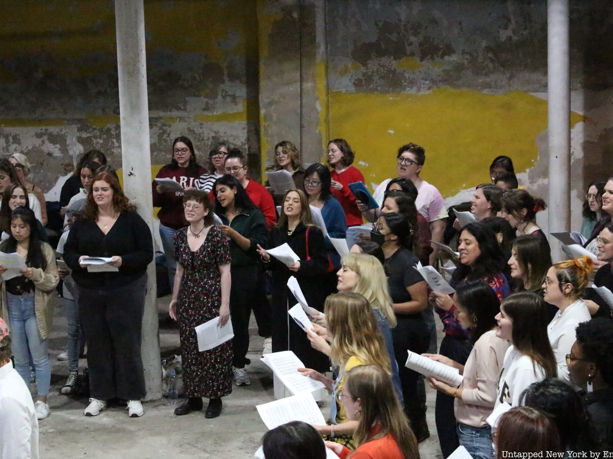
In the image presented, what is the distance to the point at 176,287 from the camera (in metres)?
6.03

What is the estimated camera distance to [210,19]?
1031cm

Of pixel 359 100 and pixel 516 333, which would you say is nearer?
pixel 516 333

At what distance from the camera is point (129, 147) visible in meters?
6.17

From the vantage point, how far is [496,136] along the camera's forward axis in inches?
398

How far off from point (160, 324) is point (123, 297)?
255 centimetres

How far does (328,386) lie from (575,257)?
172 cm

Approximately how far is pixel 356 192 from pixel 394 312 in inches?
69.5

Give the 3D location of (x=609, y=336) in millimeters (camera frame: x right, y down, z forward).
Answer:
(1212, 429, 3205)

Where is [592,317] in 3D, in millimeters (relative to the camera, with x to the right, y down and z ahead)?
(1560, 479, 4371)

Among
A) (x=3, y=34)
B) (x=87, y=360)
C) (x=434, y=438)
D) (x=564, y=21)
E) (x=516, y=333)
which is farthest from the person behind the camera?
(x=3, y=34)

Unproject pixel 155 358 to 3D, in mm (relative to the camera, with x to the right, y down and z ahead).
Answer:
(-1173, 1005, 6278)

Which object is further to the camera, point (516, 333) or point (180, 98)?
point (180, 98)

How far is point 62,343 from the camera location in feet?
25.6

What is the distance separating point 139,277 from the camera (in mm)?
5986

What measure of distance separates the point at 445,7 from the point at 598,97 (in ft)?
7.28

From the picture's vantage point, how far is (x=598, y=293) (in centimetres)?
423

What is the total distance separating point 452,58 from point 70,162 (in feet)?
16.6

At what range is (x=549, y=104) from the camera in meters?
8.88

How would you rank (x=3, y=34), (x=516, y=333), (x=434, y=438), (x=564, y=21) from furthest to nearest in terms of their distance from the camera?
(x=3, y=34), (x=564, y=21), (x=434, y=438), (x=516, y=333)

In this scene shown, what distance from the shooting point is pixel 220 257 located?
19.0 feet

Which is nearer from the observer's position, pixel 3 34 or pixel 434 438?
pixel 434 438

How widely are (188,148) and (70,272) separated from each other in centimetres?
186
